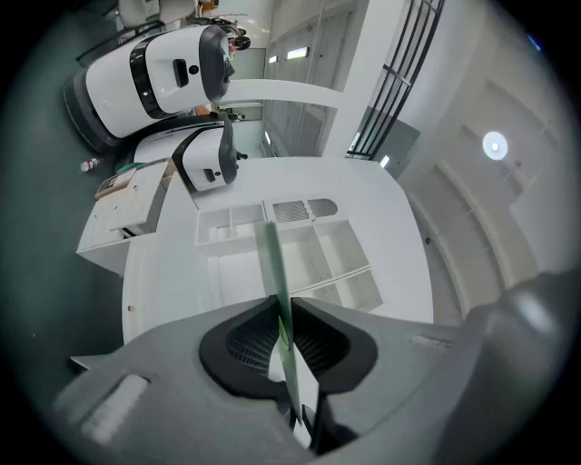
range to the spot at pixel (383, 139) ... 2.30 metres.
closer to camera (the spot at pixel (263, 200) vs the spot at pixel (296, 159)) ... The spot at pixel (263, 200).
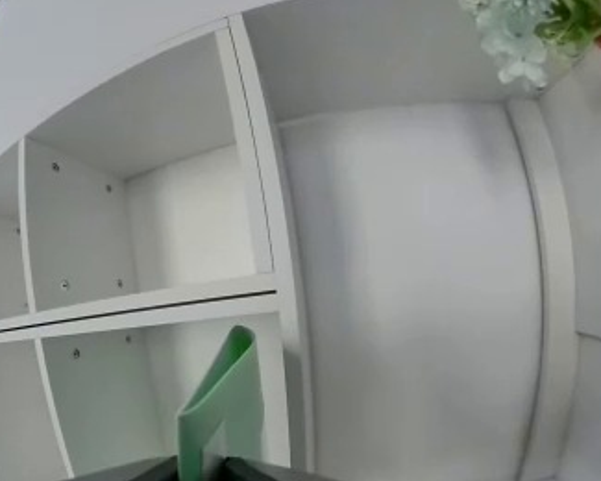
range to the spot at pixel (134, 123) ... 0.38 metres.
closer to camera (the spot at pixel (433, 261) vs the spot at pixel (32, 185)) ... The spot at pixel (32, 185).
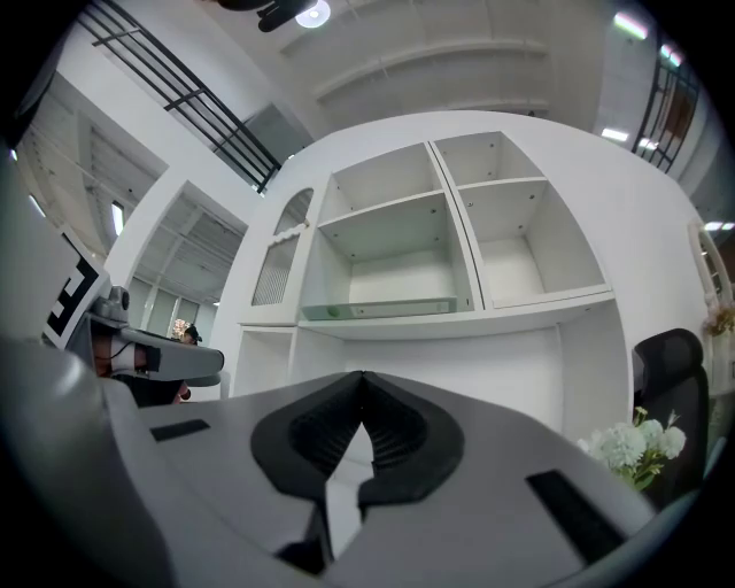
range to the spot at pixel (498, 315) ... 0.25 metres.
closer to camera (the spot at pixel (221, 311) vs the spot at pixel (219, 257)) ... The spot at pixel (221, 311).
